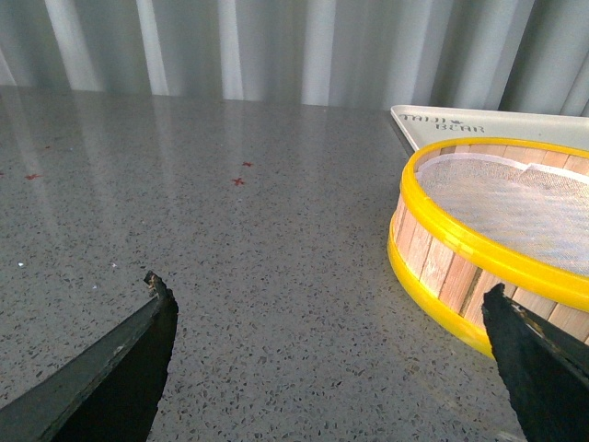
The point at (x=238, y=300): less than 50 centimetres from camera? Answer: Yes
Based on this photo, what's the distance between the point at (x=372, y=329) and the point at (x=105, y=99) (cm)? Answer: Straight-line distance, the point at (x=372, y=329) to the point at (x=105, y=99): 64.6 centimetres.
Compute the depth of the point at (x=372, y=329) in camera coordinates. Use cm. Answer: The distance from the camera to the point at (x=372, y=329) is 23.0 centimetres.
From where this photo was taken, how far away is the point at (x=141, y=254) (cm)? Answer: The camera is separated from the point at (x=141, y=254) by 28.1 centimetres.
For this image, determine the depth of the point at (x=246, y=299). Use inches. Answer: Along the camera's viewing axis, the point at (x=246, y=299) is 9.7 inches out.
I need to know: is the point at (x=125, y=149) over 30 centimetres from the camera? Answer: Yes
